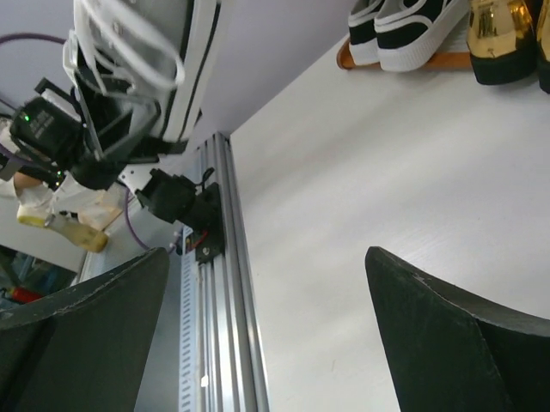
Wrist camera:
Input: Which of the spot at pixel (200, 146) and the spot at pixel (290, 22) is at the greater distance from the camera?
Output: The spot at pixel (200, 146)
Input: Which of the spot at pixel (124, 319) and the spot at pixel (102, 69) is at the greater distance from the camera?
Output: The spot at pixel (102, 69)
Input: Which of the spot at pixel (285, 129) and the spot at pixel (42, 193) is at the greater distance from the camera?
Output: The spot at pixel (42, 193)
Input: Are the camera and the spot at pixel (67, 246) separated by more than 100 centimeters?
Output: Yes
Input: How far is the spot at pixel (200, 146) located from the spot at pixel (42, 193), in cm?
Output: 110.4 centimeters
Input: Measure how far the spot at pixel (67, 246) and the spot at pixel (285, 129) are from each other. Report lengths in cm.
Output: 219.7 centimeters
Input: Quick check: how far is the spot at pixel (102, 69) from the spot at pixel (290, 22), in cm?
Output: 56.7 centimeters
